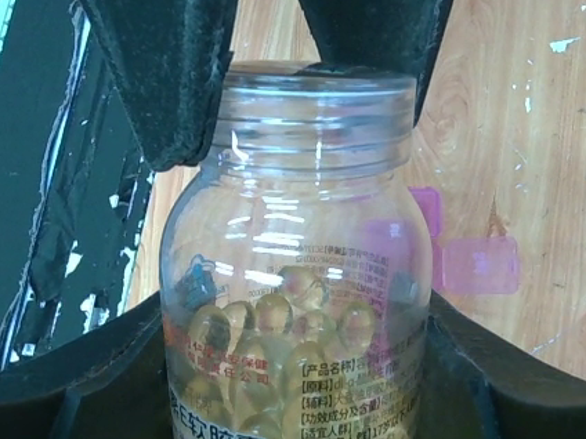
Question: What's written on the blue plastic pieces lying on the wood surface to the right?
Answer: The plastic pieces on the right are pink, not blue, and I can't see any writing on them.

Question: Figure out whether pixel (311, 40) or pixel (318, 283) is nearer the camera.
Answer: Pixel (318, 283).

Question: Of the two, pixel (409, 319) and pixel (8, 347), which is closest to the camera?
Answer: Pixel (409, 319).

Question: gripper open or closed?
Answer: Open, fingers apart at the jar's rim

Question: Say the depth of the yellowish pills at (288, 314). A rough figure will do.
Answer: Around 8 cm.

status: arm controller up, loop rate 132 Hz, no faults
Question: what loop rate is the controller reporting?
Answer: The controller is reporting a loop rate of 132 Hz.

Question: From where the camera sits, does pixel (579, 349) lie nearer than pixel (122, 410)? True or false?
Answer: False.

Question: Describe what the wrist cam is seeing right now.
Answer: Two black gripper fingers are at the rim of a clear jar holding yellowish softgel capsules, with Chinese text printed on it. Behind it is a wood-grain surface with some translucent pink plastic pieces, and a dark green, worn-looking area is on the left.

